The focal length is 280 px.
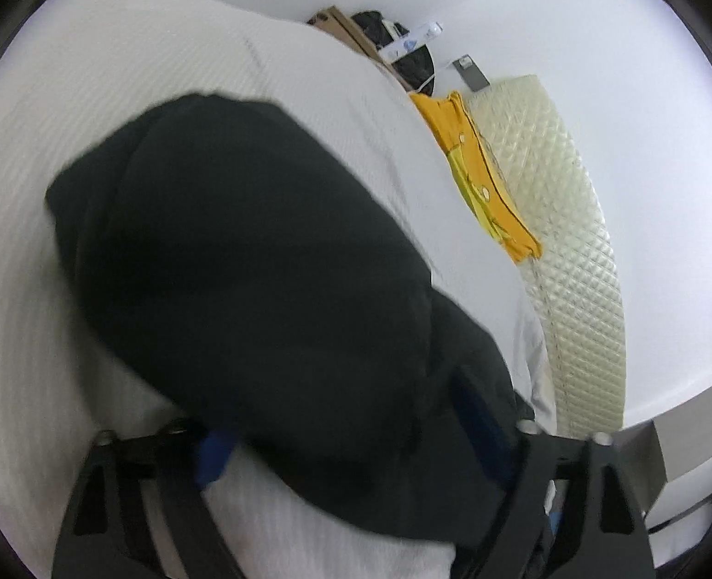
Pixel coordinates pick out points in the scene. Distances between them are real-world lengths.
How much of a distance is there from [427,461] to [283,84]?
29.1 cm

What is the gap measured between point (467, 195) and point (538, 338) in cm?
36.2

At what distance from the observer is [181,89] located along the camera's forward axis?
11.6 cm

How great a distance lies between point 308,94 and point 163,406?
0.274 metres

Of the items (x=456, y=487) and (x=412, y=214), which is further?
(x=412, y=214)

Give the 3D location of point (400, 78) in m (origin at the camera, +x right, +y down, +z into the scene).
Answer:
(0.136, -0.631, 0.666)

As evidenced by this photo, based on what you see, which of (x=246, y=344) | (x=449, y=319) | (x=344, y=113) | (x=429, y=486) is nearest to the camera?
(x=246, y=344)

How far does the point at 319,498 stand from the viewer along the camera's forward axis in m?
0.088

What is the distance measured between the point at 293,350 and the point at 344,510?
0.230ft

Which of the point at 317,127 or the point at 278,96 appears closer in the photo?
the point at 278,96

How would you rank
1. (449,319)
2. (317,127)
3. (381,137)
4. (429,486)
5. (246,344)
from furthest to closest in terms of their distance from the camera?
(381,137) → (317,127) → (449,319) → (429,486) → (246,344)

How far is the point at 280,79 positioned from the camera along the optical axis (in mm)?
198

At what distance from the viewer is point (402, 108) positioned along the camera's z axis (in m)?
0.423

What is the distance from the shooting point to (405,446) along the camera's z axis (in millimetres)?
100

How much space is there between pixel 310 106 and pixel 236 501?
0.949 ft

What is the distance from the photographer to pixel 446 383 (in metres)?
0.119

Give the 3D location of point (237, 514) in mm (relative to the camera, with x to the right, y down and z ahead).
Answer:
(-45, 87, 76)

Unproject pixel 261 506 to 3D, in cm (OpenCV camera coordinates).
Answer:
(-3.7, 8.6, 8.2)

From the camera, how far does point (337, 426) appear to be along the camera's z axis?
0.085m

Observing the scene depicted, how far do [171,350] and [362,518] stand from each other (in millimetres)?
94

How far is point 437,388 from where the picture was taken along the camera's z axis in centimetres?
11.6

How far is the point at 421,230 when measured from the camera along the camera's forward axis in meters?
0.309

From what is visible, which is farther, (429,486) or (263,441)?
(429,486)
